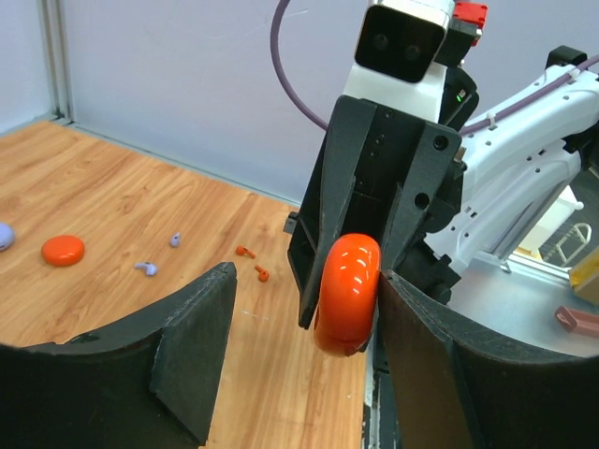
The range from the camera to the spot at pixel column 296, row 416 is 411mm.
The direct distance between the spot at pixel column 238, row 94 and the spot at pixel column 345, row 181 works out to 619mm.
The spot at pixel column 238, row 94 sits 734mm from the camera.
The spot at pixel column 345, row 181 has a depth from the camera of 189mm.
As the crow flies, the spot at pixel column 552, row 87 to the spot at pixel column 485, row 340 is 404mm.
